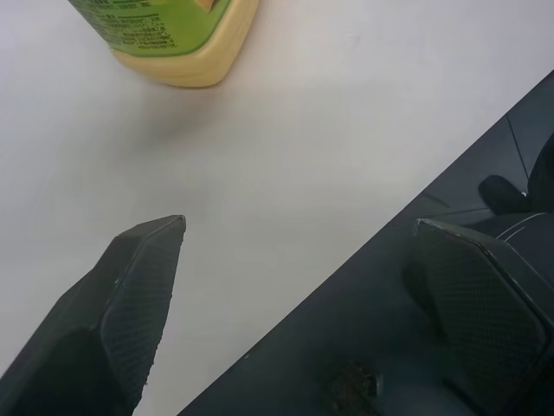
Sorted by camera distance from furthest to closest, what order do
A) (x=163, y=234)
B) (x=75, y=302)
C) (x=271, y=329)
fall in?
(x=271, y=329)
(x=163, y=234)
(x=75, y=302)

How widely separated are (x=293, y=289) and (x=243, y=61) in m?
0.141

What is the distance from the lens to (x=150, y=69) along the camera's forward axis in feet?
0.627

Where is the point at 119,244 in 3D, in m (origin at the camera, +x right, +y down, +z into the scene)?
(-0.034, 0.008, 0.074)

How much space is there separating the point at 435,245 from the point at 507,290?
29 mm

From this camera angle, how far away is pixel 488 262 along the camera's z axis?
70mm

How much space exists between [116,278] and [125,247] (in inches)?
0.40

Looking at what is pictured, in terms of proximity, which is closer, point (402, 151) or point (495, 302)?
point (495, 302)

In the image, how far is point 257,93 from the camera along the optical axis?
0.204 metres

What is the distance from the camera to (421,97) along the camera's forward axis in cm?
18.8

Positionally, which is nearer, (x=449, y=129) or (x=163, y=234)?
(x=163, y=234)

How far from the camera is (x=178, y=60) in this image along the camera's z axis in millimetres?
185

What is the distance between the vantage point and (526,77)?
0.180 meters

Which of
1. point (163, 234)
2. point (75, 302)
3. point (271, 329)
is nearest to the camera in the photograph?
point (75, 302)

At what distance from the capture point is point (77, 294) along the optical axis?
62mm

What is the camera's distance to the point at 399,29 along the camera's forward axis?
7.86 inches

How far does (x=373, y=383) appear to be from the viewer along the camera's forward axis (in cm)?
81.3

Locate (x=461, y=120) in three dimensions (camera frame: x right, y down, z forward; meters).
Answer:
(0.100, -0.048, 0.182)

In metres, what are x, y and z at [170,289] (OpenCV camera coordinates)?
(-0.027, 0.021, 0.089)

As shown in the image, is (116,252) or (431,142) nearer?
(116,252)

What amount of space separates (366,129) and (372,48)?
0.052m

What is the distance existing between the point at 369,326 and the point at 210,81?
2.511 feet

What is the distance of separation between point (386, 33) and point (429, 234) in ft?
0.506
